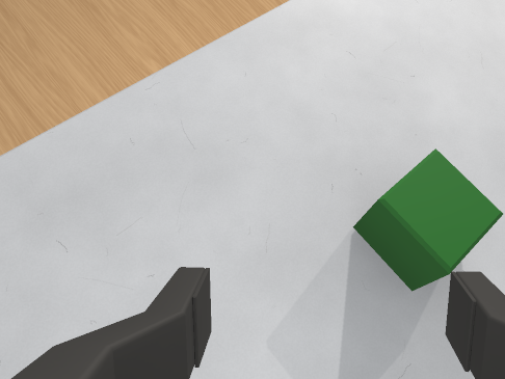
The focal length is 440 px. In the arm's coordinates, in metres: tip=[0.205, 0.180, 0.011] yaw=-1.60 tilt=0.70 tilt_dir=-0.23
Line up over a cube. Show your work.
Cube: pixel (427, 221)
Spot straight below the gripper: (303, 318)
Offset right in the picture ~ 0.041 m
Offset up in the picture ~ 0.032 m
Picture right, in the arm's axes = (cos(yaw), sin(yaw)) = (cos(-1.60), sin(-1.60)) = (-0.029, -1.000)
Picture up, in the arm's axes = (-sin(yaw), cos(yaw)) = (1.000, -0.029)
Move = offset right * picture right + offset up * picture up = 0.041 * (-0.029, -1.000) + 0.032 * (1.000, -0.029) = (0.031, -0.042) m
New position = tip + move = (0.205, 0.180) + (0.031, -0.042) = (0.236, 0.138) m
Length of the move = sqrt(0.031**2 + (-0.042)**2) = 0.052 m
Lined up before moving (within 0.02 m)? 0.052 >= 0.02, so no
